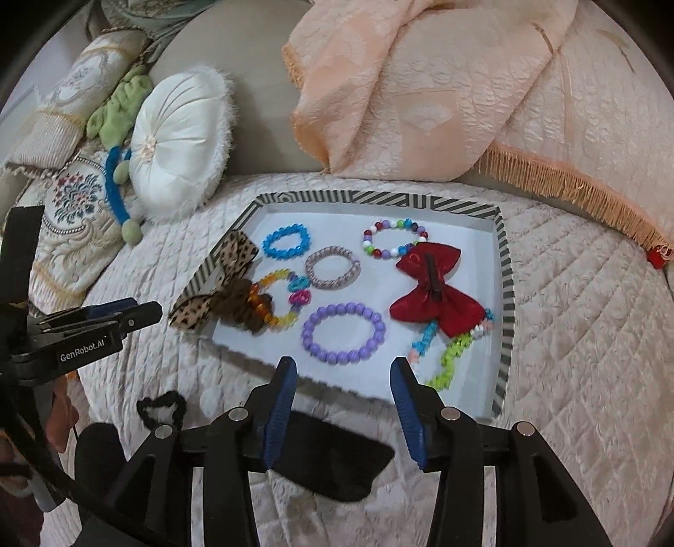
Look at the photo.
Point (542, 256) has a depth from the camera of 228 mm.
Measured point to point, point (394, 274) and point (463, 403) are 140 mm apart.
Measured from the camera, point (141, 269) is 400 mm away.
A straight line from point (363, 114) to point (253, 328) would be 327 mm long.
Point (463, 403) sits 170 mm from the camera.
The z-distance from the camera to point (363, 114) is 309 mm.
